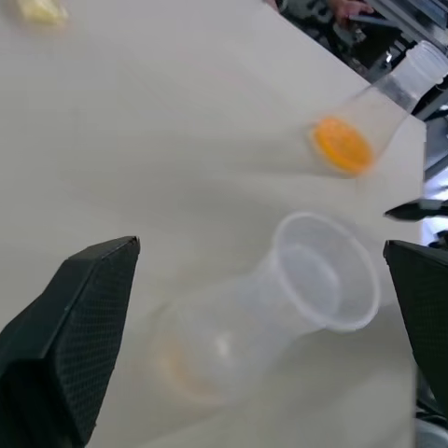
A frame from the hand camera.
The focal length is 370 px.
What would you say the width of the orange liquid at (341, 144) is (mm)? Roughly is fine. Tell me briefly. roughly 54 mm
